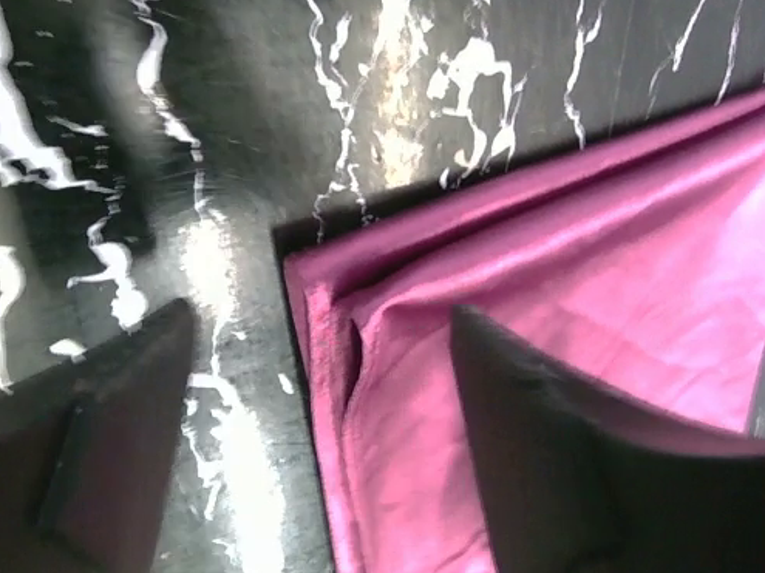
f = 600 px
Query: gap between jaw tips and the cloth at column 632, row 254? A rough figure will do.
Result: The fingertips are 15 centimetres from the cloth at column 632, row 254.
